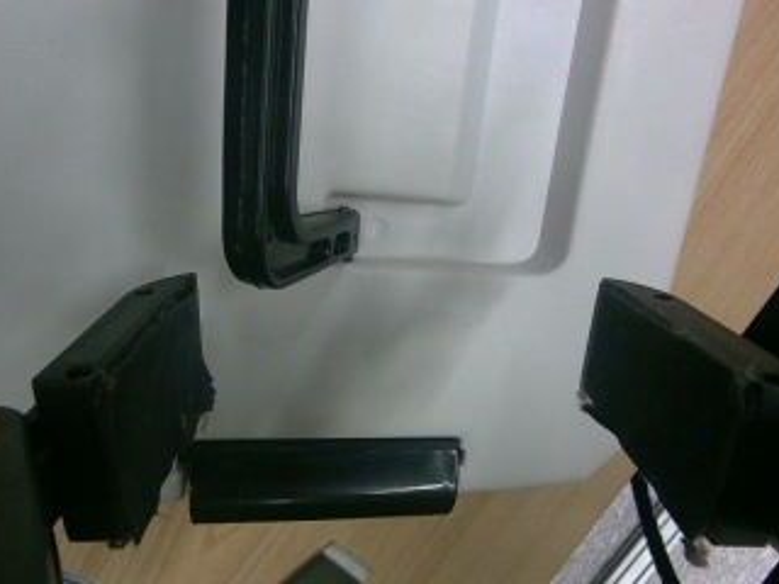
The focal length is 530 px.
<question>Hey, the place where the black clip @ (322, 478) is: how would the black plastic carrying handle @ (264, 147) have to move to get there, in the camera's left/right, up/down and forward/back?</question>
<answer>0.005 m right, then 0.067 m down, then 0.061 m forward</answer>
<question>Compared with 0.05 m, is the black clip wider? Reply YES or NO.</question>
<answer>NO</answer>
